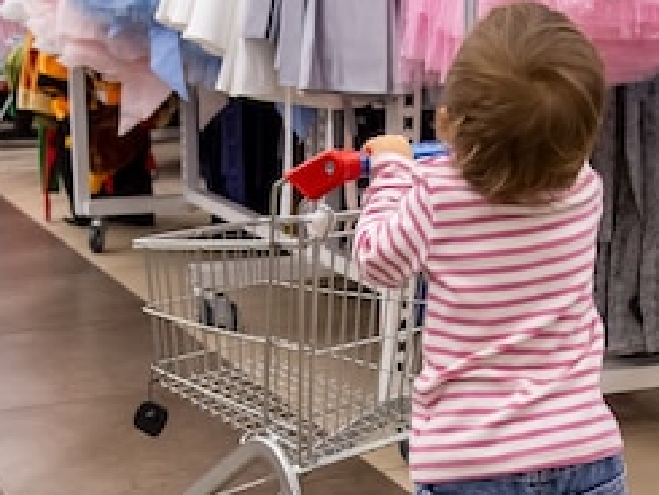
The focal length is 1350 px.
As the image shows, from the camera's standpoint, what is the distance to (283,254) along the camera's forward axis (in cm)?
215

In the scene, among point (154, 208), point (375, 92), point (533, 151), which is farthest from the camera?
point (154, 208)

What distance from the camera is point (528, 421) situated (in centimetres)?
174

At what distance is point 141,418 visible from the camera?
2.36 meters

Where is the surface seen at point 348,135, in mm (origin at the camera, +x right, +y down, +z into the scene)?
(41, -257, 3174)

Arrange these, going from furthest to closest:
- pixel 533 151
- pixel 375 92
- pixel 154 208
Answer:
pixel 154 208
pixel 375 92
pixel 533 151

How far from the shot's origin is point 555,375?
1763 mm

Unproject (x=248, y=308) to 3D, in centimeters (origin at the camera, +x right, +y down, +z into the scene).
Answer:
(-13, 10, 218)

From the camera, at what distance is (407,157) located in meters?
1.89

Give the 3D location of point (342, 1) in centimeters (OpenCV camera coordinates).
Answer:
(3, -52, 294)

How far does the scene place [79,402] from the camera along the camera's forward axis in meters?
3.34

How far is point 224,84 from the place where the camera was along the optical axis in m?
3.28

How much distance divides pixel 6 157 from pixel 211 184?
220 cm

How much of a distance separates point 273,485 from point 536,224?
1247 millimetres

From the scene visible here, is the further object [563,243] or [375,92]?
[375,92]

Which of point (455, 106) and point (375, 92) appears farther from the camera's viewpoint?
point (375, 92)

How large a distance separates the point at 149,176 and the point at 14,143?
1961 mm

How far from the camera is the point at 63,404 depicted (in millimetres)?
3320

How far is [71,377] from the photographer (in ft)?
11.6

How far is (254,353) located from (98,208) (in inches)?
110

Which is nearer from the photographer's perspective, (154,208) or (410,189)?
(410,189)

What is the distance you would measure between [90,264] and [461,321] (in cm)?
308

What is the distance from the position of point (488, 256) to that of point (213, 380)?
72 cm
